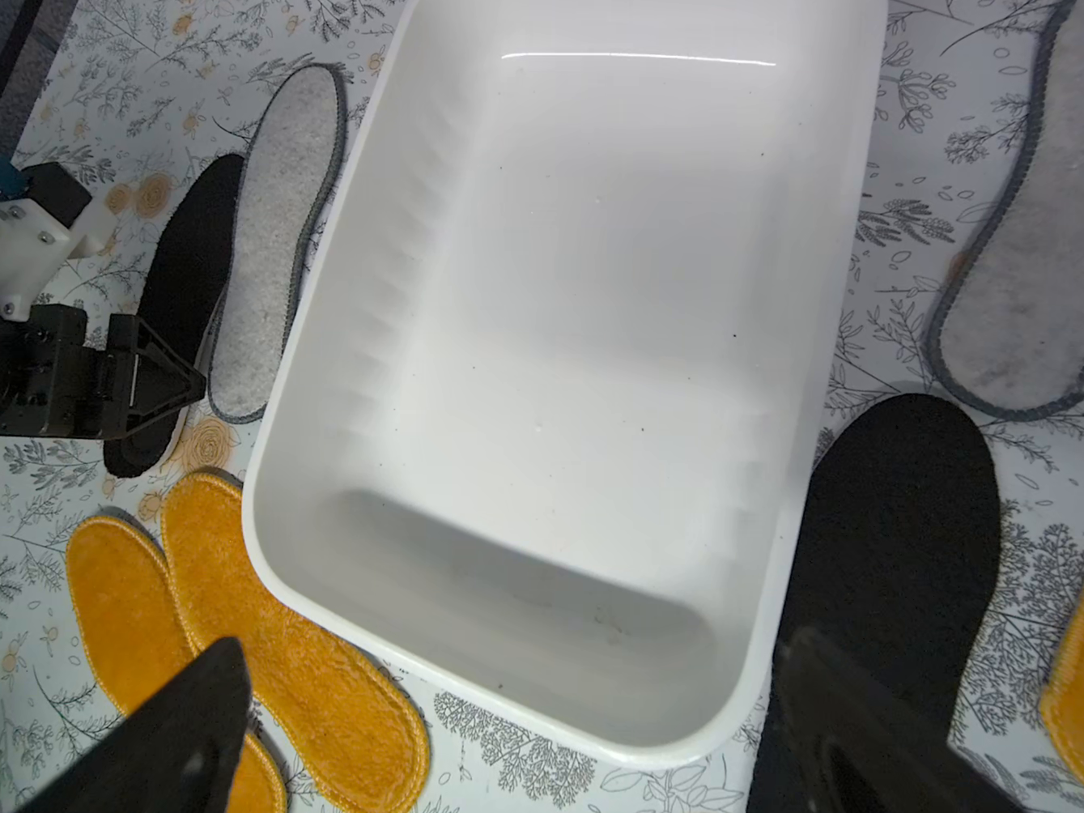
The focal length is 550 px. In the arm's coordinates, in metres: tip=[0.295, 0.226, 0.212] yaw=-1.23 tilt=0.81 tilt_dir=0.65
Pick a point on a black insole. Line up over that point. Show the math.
Black insole: pixel (894, 572)
Going straight down, the gripper lands at: (629, 581)
Offset right in the picture ~ 0.117 m
Offset up in the picture ~ 0.007 m
Picture right, in the arm's axes = (cos(yaw), sin(yaw)) = (cos(-1.23), sin(-1.23)) = (0.334, -0.942)
Picture up, in the arm's axes = (-sin(yaw), cos(yaw)) = (0.942, 0.334)
Move = offset right * picture right + offset up * picture up = 0.117 * (0.334, -0.942) + 0.007 * (0.942, 0.334) = (0.046, -0.108) m
Target = tip + move = (0.295, 0.226) + (0.046, -0.108) = (0.341, 0.118) m
Distance to move = sqrt(0.046**2 + (-0.108)**2) = 0.117 m
Lined up already (within 0.02 m)? 0.117 >= 0.02, so no
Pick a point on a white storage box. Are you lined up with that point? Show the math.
White storage box: pixel (533, 461)
Going straight down, the gripper lands at: (629, 581)
Offset right in the picture ~ -0.049 m
Offset up in the picture ~ 0.057 m
Picture right, in the arm's axes = (cos(yaw), sin(yaw)) = (cos(-1.23), sin(-1.23)) = (0.334, -0.942)
Picture up, in the arm's axes = (-sin(yaw), cos(yaw)) = (0.942, 0.334)
Move = offset right * picture right + offset up * picture up = -0.049 * (0.334, -0.942) + 0.057 * (0.942, 0.334) = (0.037, 0.065) m
Target = tip + move = (0.295, 0.226) + (0.037, 0.065) = (0.332, 0.291) m
Distance to move = sqrt(0.037**2 + 0.065**2) = 0.075 m
Lined up (within 0.02 m)? 0.075 >= 0.02, so no
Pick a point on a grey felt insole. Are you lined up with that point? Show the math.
Grey felt insole: pixel (301, 134)
Going straight down, the gripper lands at: (629, 581)
Offset right in the picture ~ -0.232 m
Offset up in the picture ~ 0.295 m
Picture right, in the arm's axes = (cos(yaw), sin(yaw)) = (cos(-1.23), sin(-1.23)) = (0.334, -0.942)
Picture up, in the arm's axes = (-sin(yaw), cos(yaw)) = (0.942, 0.334)
Move = offset right * picture right + offset up * picture up = -0.232 * (0.334, -0.942) + 0.295 * (0.942, 0.334) = (0.200, 0.317) m
Target = tip + move = (0.295, 0.226) + (0.200, 0.317) = (0.495, 0.543) m
Distance to move = sqrt(0.200**2 + 0.317**2) = 0.375 m
Lined up (within 0.02 m)? 0.375 >= 0.02, so no
